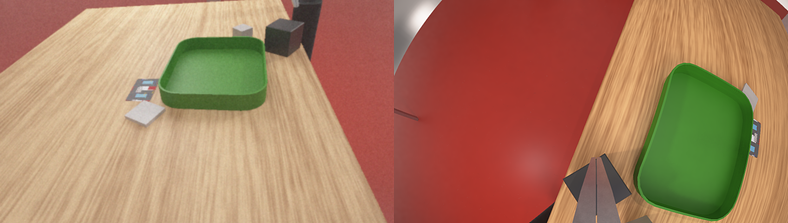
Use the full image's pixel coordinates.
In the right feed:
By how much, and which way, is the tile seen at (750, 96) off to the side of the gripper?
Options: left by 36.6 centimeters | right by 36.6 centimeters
right by 36.6 centimeters
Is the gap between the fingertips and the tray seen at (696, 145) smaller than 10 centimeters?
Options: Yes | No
No
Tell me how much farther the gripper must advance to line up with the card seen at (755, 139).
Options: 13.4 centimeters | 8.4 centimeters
8.4 centimeters
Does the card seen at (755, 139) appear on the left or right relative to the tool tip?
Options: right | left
right
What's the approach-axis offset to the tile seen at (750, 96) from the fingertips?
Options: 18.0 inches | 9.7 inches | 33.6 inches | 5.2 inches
5.2 inches
